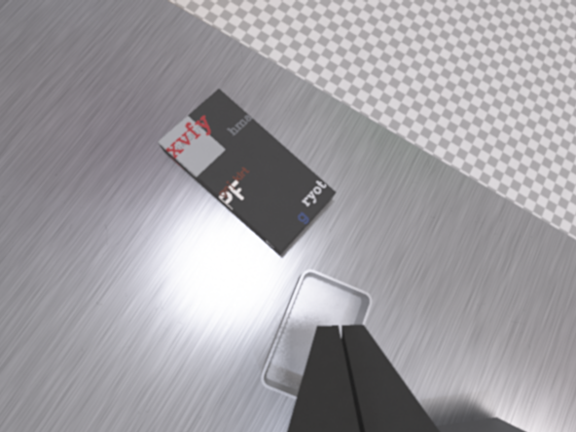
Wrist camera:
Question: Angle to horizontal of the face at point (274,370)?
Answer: About 0 deg

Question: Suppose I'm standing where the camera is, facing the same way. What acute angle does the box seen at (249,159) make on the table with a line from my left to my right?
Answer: About 42 deg

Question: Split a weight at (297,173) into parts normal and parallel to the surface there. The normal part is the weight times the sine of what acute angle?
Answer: About 90 deg

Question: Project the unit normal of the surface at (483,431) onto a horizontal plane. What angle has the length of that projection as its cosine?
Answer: About 0 deg

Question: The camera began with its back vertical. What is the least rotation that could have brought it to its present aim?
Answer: About 75 deg

